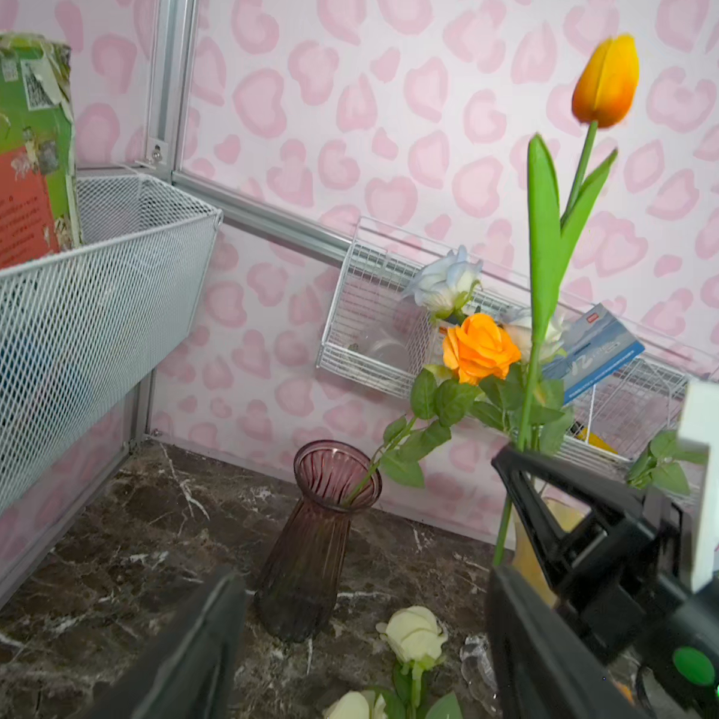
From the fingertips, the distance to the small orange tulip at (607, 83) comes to 28cm.
